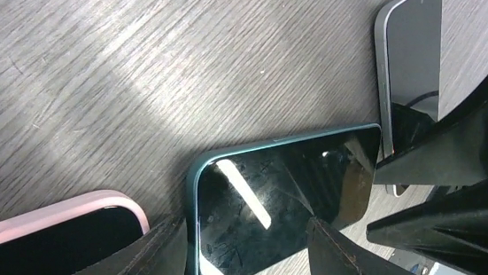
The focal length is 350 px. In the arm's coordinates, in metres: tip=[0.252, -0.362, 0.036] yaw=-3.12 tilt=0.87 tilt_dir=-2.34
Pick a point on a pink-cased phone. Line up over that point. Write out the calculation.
Pink-cased phone: at (26, 223)
Going straight down, the gripper lands at: (228, 214)
Error right in the picture ≈ -0.077 m
Error up in the picture ≈ 0.017 m, ignoring height (the point only appears below the landing spot because of the viewpoint)
Picture right, in the arm's axes = (cos(yaw), sin(yaw)) = (cos(-3.12), sin(-3.12)) = (-1.000, -0.022)
Picture up, in the arm's axes = (-sin(yaw), cos(yaw)) = (0.022, -1.000)
Move = error right × picture right + error up × picture up = -0.077 × (-1.000, -0.022) + 0.017 × (0.022, -1.000) = (0.077, -0.015) m
Goal = tip + move = (0.252, -0.362) + (0.077, -0.015) = (0.329, -0.377) m
Length of the move = √(0.077² + (-0.015)²) = 0.078 m
Lined up to begin with (within 0.02 m)? 0.078 ≥ 0.02, so no
